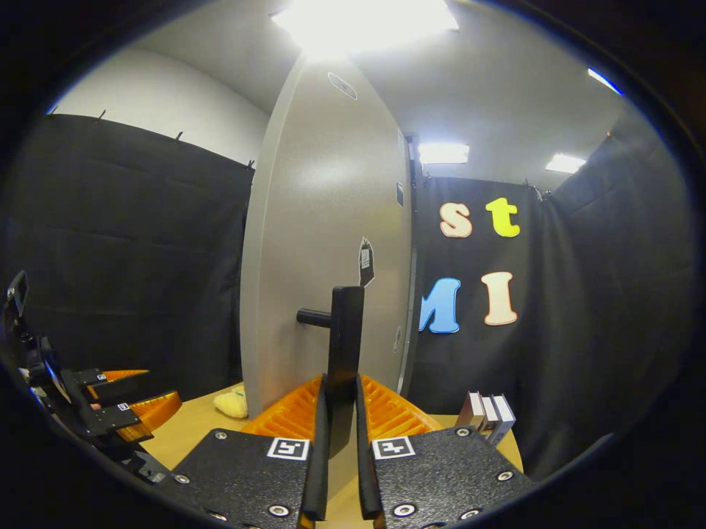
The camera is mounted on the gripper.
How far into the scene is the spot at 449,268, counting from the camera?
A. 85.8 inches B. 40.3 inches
B.

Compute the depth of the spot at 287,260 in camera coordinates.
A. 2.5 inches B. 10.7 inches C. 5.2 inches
C.

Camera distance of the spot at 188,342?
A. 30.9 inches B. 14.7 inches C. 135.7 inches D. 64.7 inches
A.

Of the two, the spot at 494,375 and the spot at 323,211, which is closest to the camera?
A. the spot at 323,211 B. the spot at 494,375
A.

